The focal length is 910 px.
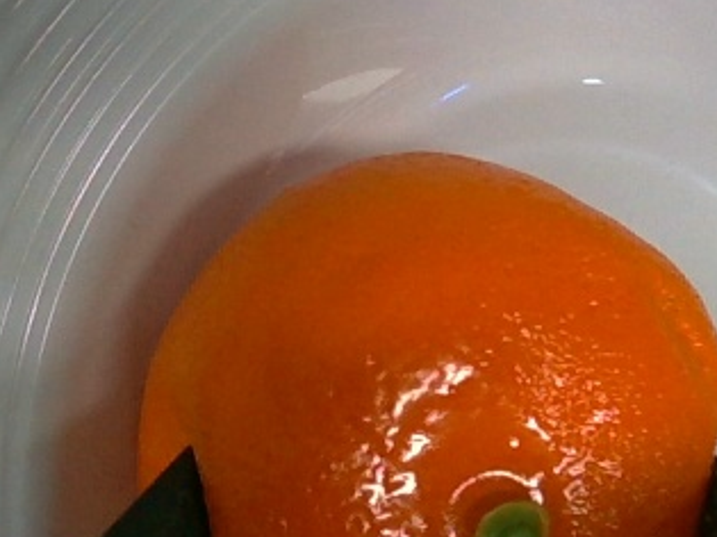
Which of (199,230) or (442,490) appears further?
(199,230)

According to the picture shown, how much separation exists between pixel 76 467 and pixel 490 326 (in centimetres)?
6.0

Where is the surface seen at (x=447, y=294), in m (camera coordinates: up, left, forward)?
(-0.003, -0.009, 0.088)

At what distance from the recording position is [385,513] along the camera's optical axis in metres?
0.083

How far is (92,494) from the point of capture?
0.117m

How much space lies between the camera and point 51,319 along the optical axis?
0.114 m

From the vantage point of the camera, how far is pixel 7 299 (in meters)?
0.112

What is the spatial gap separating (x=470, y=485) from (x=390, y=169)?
38 millimetres

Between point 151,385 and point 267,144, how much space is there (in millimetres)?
41

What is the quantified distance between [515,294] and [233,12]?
2.27 inches

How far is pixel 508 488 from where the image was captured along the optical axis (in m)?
0.084

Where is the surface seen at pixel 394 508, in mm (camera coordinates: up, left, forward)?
(-22, -3, 83)

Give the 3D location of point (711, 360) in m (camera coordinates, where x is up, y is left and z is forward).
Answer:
(-0.010, -0.038, 0.097)

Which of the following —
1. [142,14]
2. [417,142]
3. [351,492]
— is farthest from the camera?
[417,142]

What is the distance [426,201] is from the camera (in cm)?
9.6

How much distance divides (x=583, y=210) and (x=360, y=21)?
46 millimetres

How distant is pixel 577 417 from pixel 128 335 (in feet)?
0.203

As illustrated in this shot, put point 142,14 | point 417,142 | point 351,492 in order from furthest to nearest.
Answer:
point 417,142 > point 142,14 > point 351,492

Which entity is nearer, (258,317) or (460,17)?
(258,317)

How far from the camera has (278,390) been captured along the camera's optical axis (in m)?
0.087

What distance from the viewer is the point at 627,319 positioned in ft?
0.303

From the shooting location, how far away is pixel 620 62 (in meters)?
0.146

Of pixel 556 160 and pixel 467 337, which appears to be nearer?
pixel 467 337
